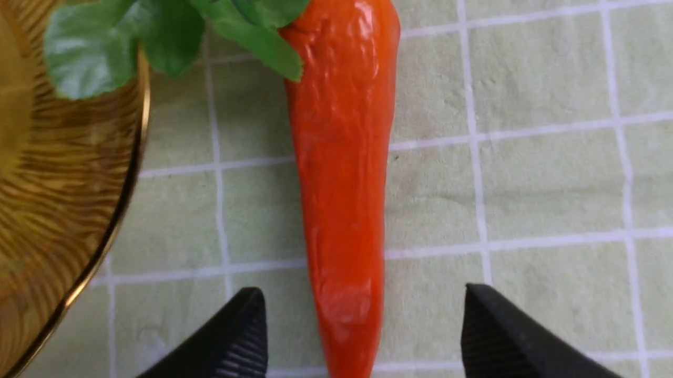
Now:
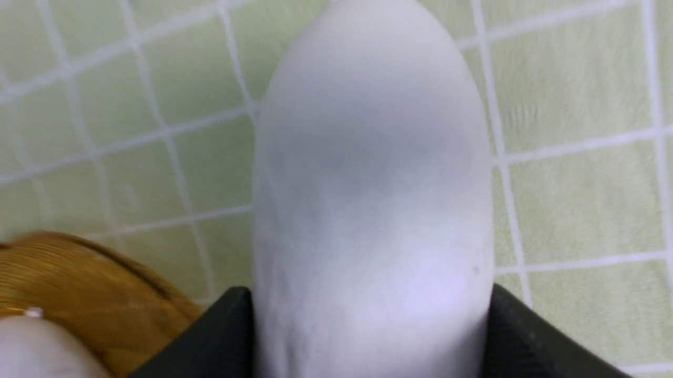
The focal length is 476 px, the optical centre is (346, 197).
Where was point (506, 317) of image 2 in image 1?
on the gripper
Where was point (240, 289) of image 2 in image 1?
on the gripper
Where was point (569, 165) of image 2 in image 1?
out of view
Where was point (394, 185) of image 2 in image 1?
out of view
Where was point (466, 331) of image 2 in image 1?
moved
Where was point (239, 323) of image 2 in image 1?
on the gripper
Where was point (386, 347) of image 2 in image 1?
out of view
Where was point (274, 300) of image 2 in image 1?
moved
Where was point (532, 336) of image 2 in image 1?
on the gripper
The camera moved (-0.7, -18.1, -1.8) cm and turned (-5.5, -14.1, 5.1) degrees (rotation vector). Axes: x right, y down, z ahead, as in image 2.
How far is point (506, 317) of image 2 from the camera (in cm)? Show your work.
Match in image 1: it moves with the camera, so can't triangulate
Depth ~ 9.5 cm
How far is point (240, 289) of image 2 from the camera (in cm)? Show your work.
Match in image 1: it moves with the camera, so can't triangulate
Depth ~ 11.5 cm
